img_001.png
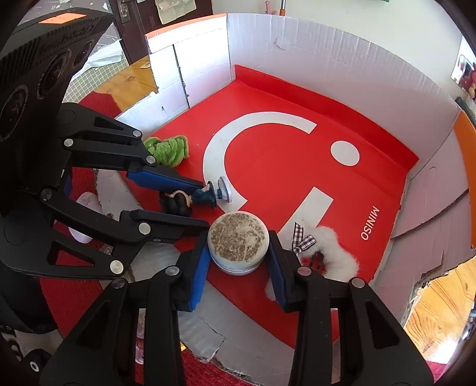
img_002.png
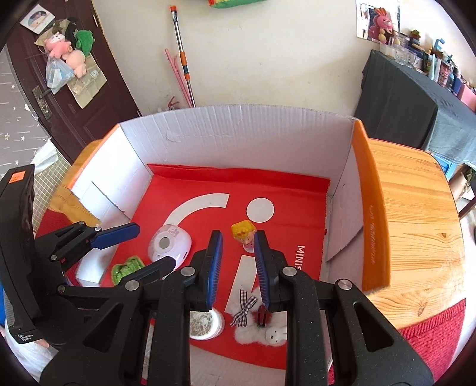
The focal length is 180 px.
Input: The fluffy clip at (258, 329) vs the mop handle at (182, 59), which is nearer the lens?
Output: The fluffy clip is closer to the camera.
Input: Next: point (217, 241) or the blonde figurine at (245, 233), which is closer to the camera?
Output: Closer: point (217, 241)
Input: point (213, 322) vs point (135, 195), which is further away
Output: Probably point (135, 195).
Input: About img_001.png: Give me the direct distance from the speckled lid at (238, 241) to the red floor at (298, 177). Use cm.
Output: They're about 8.5 cm apart.
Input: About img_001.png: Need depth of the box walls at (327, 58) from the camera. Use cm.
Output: That's 13.2 cm.
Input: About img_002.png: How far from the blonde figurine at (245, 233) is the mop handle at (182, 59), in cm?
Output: They're about 118.4 cm apart.
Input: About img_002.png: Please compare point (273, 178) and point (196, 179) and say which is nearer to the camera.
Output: Point (273, 178) is closest.
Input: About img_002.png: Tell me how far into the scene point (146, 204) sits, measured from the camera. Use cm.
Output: About 25.0 cm from the camera.
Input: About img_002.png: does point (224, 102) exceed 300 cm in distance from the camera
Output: no
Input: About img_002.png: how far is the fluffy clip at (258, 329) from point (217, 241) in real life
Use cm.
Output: About 9.6 cm apart.
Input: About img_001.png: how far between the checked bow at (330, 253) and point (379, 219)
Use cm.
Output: I get 6.7 cm.
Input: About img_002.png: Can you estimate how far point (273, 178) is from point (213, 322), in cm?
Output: Around 16.4 cm.
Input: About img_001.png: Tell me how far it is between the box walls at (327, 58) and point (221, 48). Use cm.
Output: Estimated: 13.3 cm.
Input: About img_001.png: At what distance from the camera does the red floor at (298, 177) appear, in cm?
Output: Around 15.2 cm.
